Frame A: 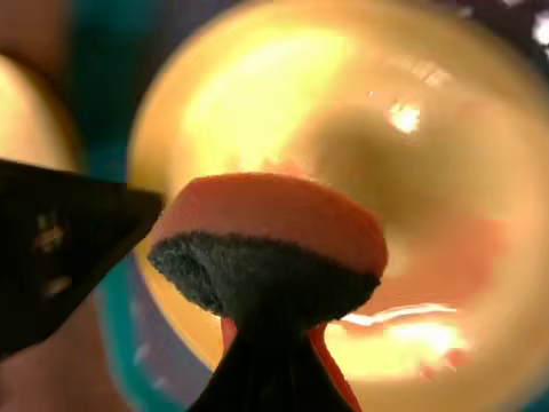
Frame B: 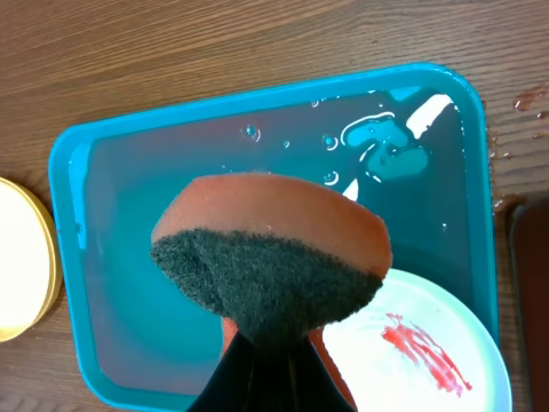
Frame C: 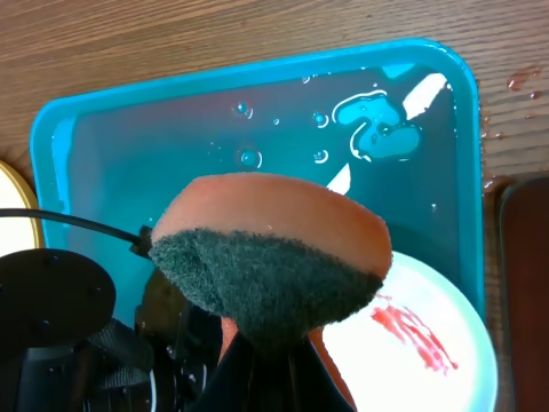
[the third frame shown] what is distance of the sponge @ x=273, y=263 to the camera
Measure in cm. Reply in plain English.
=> 7.6cm, roughly.
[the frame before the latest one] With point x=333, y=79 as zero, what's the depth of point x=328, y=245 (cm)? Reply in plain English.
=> Estimated -22.0cm.
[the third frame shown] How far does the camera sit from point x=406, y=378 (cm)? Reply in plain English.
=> About 30.5cm from the camera.
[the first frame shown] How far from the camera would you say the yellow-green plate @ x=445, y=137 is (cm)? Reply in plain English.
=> The yellow-green plate @ x=445, y=137 sits about 14.6cm away.
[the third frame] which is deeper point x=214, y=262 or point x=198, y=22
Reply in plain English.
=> Point x=198, y=22 sits farther back.
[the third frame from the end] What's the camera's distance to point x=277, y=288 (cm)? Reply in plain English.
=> Somewhere near 7.6cm.
